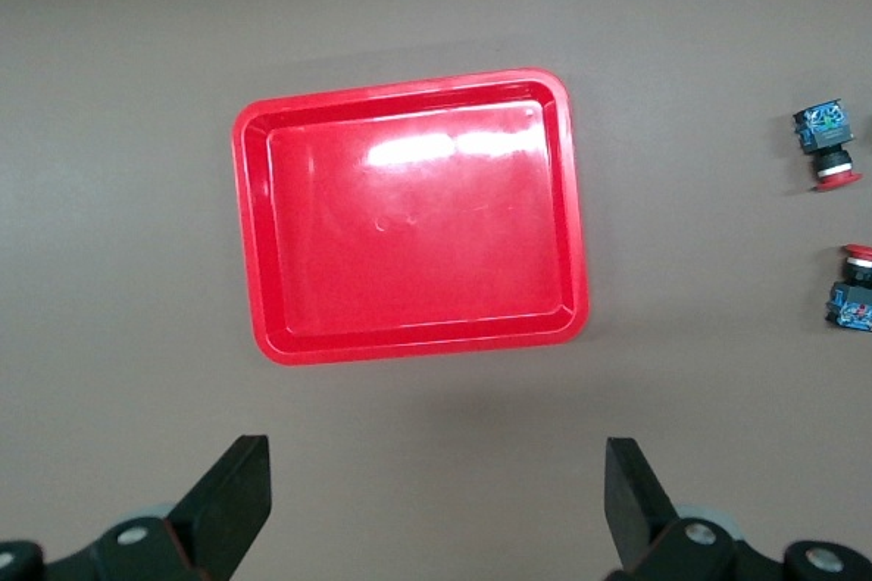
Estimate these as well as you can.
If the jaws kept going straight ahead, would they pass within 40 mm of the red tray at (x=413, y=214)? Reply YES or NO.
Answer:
NO
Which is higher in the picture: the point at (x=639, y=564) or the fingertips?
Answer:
the fingertips
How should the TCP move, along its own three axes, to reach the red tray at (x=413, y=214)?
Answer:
52 mm left, then 46 mm up, then 419 mm forward
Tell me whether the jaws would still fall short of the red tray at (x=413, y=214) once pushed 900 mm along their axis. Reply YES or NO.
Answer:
NO
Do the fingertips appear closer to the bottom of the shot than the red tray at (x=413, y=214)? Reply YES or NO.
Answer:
YES
